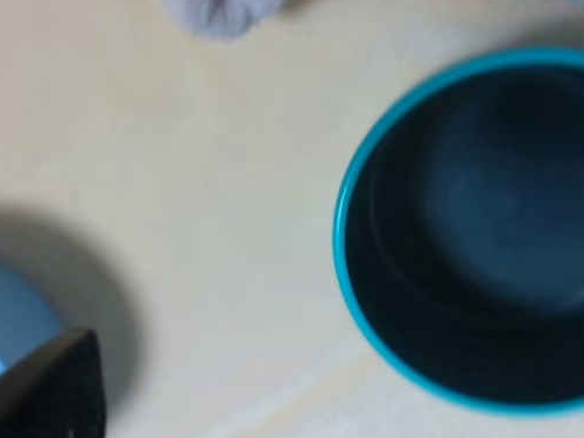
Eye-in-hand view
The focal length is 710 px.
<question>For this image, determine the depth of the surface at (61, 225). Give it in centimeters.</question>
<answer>29.5 centimetres</answer>
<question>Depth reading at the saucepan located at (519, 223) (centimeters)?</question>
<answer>26.2 centimetres</answer>
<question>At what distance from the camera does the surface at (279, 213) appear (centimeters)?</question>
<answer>28.3 centimetres</answer>
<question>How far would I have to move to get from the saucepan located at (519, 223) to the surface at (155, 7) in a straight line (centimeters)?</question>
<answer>15.9 centimetres</answer>
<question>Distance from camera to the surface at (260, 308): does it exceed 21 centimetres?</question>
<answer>yes</answer>
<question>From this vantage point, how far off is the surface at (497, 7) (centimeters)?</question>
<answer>25.2 centimetres</answer>
